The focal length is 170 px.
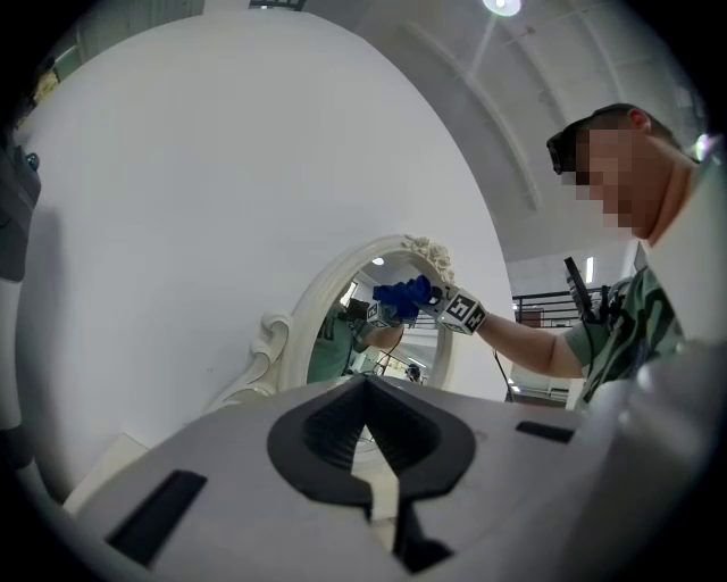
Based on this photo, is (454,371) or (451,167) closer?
(454,371)

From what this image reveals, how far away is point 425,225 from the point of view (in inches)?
23.35

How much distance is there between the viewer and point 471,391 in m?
0.679

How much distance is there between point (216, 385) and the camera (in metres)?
0.231

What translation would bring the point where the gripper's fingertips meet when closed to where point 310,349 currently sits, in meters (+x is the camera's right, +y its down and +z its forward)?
(-0.106, 0.054, 0.187)

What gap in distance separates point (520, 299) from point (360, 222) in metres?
4.792

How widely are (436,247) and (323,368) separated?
0.478 metres

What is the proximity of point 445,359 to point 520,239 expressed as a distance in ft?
18.221

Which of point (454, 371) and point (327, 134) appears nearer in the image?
point (327, 134)

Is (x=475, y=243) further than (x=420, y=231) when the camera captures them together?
Yes

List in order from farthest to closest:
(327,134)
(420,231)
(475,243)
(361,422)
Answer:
(475,243) > (420,231) > (327,134) > (361,422)

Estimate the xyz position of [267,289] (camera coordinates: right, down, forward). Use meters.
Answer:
(-0.185, -0.003, 0.303)

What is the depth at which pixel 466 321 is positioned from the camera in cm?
32.6

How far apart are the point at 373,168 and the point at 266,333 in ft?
1.800

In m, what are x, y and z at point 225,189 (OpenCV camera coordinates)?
(-0.283, -0.208, 0.263)

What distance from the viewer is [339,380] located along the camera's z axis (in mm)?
97

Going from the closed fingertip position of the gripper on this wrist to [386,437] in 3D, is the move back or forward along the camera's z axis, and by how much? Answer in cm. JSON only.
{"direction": "back", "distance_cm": 2.6}

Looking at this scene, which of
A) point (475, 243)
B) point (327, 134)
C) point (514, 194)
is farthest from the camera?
point (514, 194)

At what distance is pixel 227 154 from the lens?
0.261 metres

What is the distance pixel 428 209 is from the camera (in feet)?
2.042

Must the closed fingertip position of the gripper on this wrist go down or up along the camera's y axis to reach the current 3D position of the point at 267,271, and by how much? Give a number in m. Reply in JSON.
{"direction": "up", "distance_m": 0.092}

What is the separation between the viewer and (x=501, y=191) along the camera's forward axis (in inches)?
131.22

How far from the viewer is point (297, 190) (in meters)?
0.347

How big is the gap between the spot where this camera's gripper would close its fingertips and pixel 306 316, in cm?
22.5

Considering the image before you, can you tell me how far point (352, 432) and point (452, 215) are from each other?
0.914m

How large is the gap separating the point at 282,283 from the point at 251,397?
0.217m

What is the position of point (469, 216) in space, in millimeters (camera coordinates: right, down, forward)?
(642, -453, 903)
